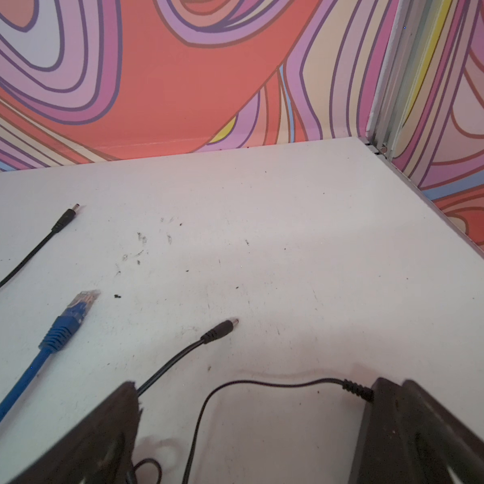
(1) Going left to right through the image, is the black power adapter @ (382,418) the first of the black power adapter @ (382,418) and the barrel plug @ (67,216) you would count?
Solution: no
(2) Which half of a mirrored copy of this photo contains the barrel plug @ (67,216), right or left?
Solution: right
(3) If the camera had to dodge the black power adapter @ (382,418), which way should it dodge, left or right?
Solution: left
